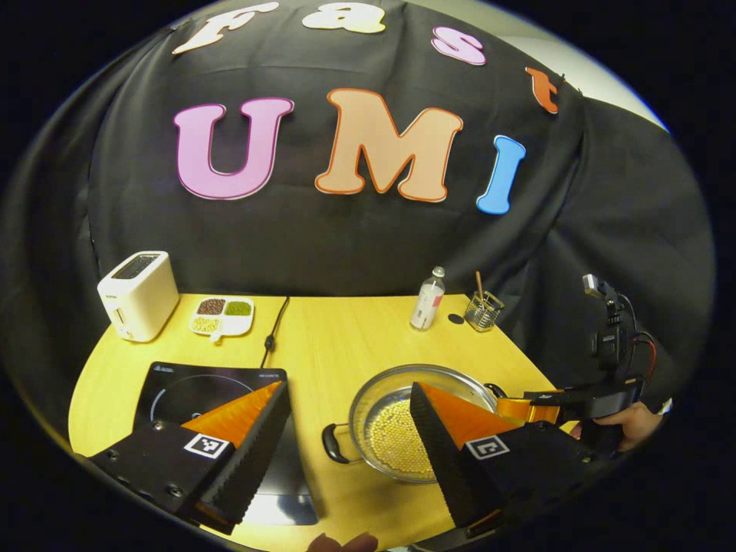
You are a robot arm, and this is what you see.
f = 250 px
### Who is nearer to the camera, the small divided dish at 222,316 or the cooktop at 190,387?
The cooktop

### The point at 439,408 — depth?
10.8 cm

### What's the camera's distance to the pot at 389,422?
32.2 cm

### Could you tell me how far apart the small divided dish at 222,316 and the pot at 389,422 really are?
46.2 cm

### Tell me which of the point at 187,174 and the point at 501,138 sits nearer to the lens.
The point at 187,174

